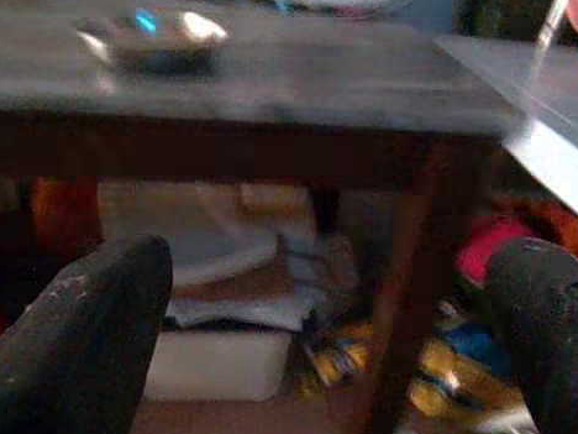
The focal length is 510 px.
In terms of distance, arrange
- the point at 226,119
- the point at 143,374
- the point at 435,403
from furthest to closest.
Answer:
the point at 435,403, the point at 226,119, the point at 143,374

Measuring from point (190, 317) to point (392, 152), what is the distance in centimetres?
50.5

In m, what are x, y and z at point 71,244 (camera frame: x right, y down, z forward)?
(-0.418, 0.052, 0.975)

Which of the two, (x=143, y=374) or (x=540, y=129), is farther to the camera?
(x=540, y=129)

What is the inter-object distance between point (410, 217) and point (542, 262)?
0.423 m

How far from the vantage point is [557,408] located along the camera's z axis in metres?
0.073

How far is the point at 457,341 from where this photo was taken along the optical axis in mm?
857

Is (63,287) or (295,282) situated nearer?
(63,287)

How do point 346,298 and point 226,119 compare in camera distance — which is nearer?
point 226,119

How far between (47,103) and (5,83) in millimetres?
47

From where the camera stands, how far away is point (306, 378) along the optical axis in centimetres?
103.1

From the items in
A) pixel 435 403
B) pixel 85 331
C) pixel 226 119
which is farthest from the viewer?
pixel 435 403

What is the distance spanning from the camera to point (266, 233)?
0.932 m

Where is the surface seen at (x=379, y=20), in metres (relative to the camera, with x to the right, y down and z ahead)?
(0.133, -0.286, 0.742)

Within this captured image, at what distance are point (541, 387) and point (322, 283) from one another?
822mm

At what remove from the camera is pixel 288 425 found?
3.116ft

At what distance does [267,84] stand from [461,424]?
0.686 meters

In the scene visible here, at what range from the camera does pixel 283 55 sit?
0.532 meters

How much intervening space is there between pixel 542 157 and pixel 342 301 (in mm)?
537

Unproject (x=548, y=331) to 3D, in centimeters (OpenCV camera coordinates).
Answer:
(4.0, 1.8, 7.7)

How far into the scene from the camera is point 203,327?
0.833 m

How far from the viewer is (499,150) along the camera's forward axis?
1.463 ft

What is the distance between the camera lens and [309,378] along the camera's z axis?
1.029 meters
